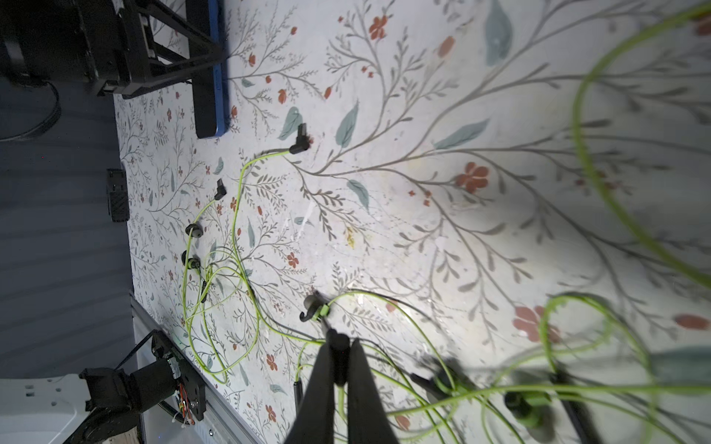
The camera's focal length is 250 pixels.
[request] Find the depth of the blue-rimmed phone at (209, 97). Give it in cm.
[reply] 26 cm
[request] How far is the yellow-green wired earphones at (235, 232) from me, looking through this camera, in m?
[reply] 0.29 m
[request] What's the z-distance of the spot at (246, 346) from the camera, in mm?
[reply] 299 mm
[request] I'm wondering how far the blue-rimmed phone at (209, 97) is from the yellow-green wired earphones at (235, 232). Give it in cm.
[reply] 14 cm
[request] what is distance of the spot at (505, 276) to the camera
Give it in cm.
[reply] 13 cm
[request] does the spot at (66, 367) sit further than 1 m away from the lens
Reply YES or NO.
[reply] NO
